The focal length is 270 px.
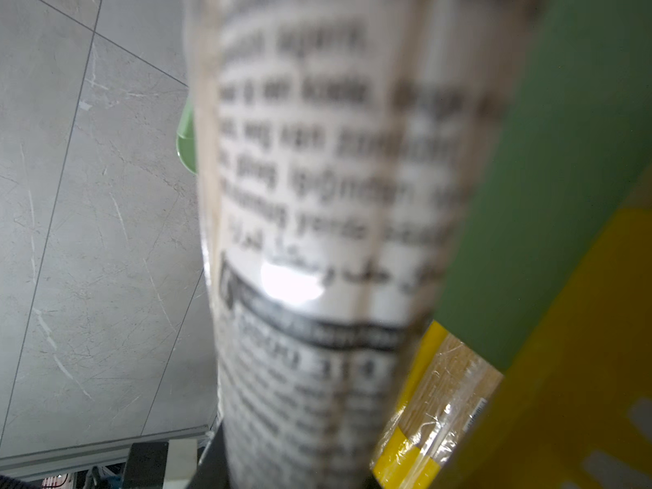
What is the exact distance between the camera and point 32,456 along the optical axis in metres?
0.483

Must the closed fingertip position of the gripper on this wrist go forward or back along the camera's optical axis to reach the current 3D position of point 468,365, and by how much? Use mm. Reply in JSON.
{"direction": "forward", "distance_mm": 207}

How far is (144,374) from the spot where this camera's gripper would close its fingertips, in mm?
648

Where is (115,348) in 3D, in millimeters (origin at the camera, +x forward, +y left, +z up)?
(499, 425, -196)

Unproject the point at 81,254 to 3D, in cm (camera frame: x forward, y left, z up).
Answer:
(40.3, 40.6, -1.5)

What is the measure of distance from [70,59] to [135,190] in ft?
0.574

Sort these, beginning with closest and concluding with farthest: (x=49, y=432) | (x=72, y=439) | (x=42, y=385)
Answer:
1. (x=42, y=385)
2. (x=49, y=432)
3. (x=72, y=439)

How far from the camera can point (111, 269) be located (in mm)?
440

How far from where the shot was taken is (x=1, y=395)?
0.409 m

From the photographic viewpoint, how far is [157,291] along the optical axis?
0.505 m

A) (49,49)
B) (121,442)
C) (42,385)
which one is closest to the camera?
(49,49)

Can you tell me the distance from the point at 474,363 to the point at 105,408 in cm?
70.8

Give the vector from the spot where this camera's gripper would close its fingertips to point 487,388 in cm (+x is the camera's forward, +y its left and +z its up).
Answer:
(20.0, -16.9, -8.2)

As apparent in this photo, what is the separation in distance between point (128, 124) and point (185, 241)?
0.207 metres

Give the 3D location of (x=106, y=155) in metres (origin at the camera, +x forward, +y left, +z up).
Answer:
(0.375, 0.335, 0.127)

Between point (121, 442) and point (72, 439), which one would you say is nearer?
point (72, 439)

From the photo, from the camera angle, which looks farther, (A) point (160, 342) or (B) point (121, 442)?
(B) point (121, 442)

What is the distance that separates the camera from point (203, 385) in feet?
2.217

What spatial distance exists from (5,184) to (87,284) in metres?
0.179

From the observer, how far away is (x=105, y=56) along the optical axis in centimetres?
33.5

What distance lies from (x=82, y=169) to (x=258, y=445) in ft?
1.599

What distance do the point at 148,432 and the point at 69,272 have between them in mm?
459

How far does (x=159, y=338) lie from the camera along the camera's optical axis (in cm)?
54.6

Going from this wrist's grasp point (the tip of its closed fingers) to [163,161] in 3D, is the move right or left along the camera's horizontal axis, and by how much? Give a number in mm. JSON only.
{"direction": "left", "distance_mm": 261}

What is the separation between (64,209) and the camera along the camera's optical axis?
36.8 cm

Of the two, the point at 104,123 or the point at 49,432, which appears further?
the point at 49,432

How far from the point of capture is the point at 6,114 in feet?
0.974
